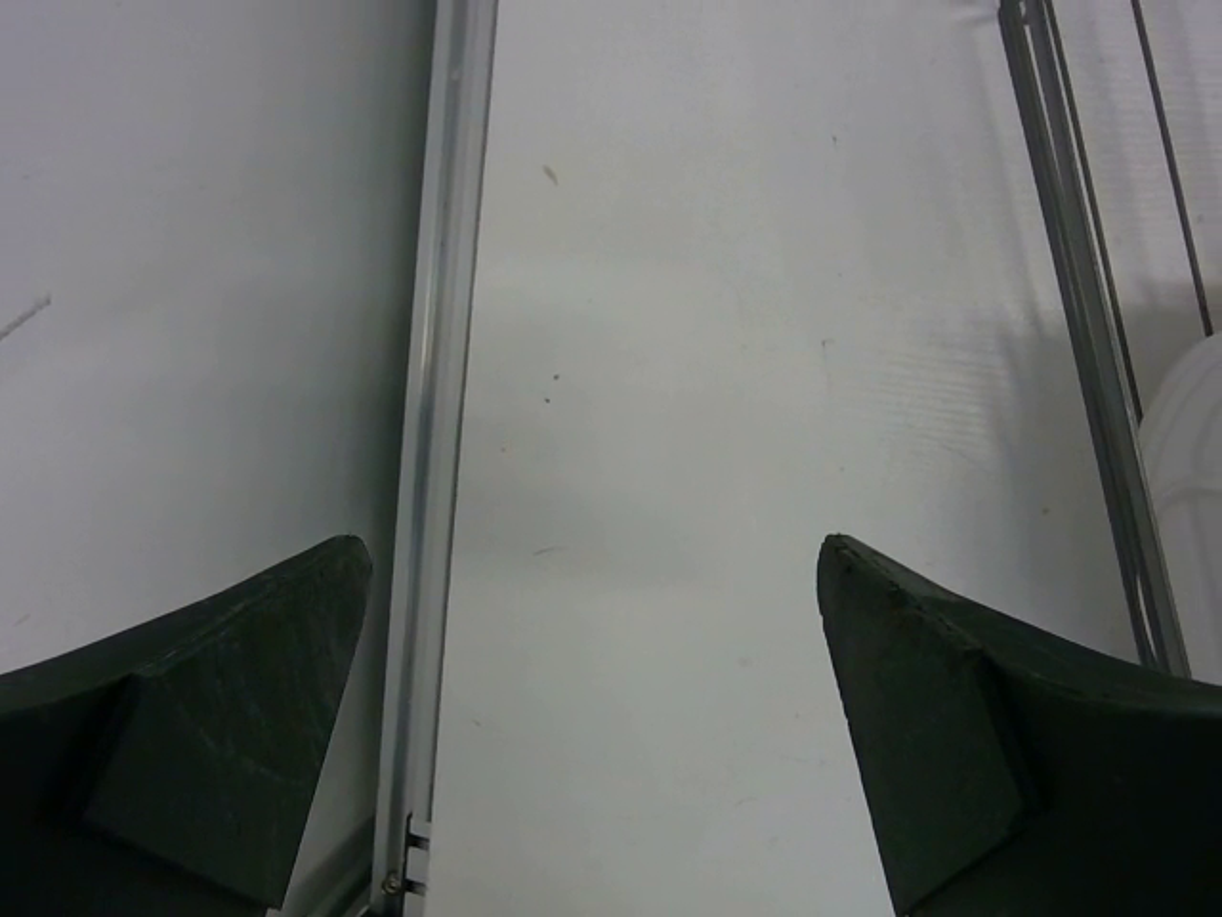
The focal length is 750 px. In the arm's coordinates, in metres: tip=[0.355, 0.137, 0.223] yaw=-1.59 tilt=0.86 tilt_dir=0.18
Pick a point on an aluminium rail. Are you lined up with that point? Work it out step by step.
Aluminium rail: pixel (442, 383)
Going straight down, the gripper lands at: (710, 480)
Error right in the picture ≈ -0.145 m
Error up in the picture ≈ 0.051 m
Picture right, in the arm's axes = (cos(yaw), sin(yaw)) = (cos(-1.59), sin(-1.59)) = (-0.019, -1.000)
Picture up, in the arm's axes = (-sin(yaw), cos(yaw)) = (1.000, -0.019)
Move = error right × picture right + error up × picture up = -0.145 × (-0.019, -1.000) + 0.051 × (1.000, -0.019) = (0.054, 0.144) m
Goal = tip + move = (0.355, 0.137) + (0.054, 0.144) = (0.409, 0.281) m
Length of the move = √(0.054² + 0.144²) = 0.154 m
Lined up (within 0.02 m)? 0.154 ≥ 0.02, so no
